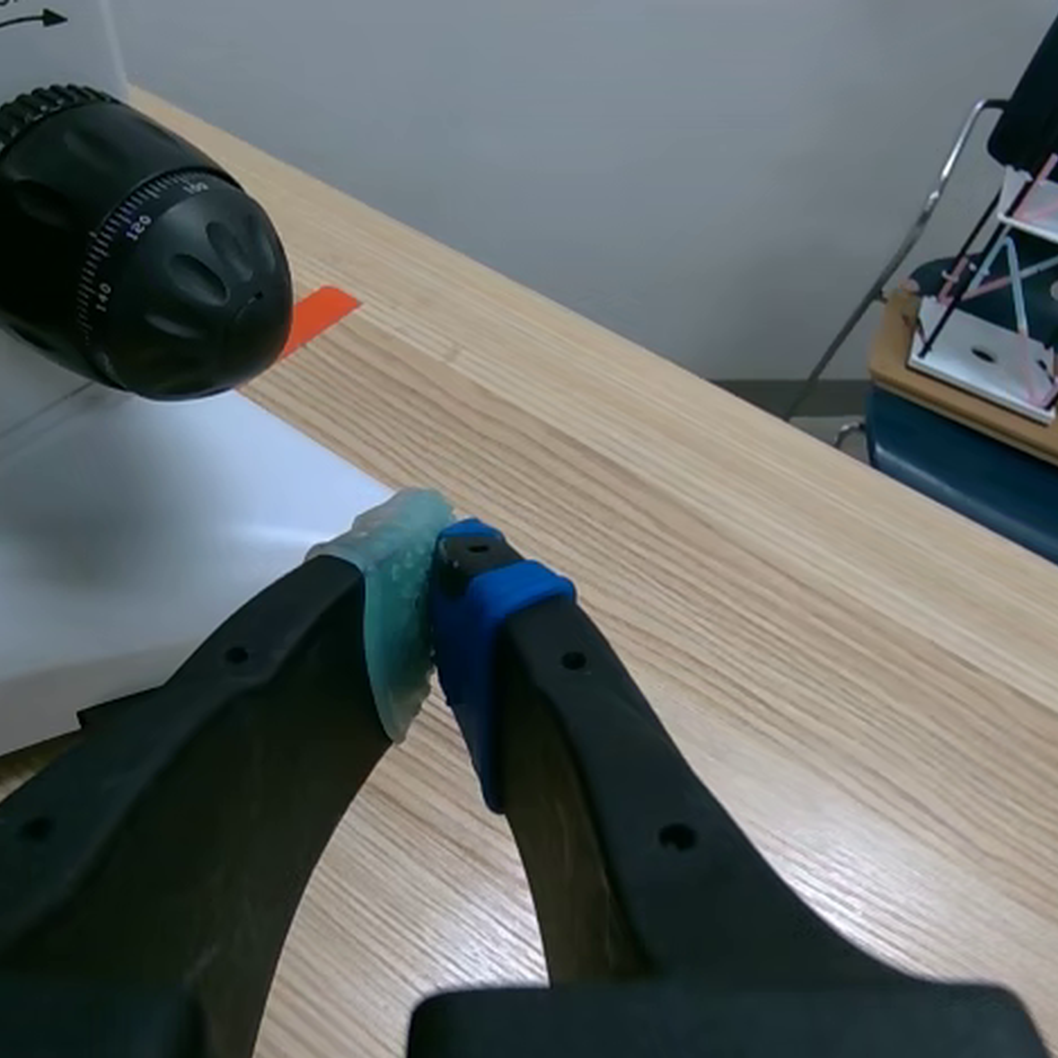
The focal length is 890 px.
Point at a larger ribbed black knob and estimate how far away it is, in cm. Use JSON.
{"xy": [98, 235], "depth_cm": 16.4}
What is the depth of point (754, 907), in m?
0.061
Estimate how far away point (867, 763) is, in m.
0.283
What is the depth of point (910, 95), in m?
1.029
